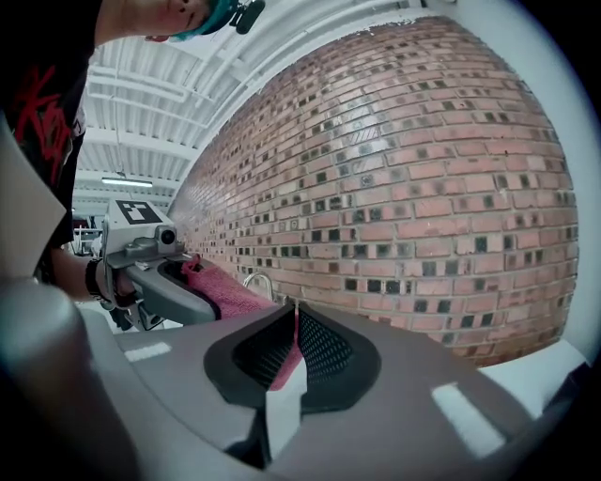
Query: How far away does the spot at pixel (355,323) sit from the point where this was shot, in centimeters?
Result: about 7.9 cm
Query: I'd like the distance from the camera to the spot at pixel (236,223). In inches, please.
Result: about 36.3 in
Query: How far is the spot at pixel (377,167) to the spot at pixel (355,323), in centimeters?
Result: about 50.1 cm
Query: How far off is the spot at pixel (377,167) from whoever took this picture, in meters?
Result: about 0.419 m
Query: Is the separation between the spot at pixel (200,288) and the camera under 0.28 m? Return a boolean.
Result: true
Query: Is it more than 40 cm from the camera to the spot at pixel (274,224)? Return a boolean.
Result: true
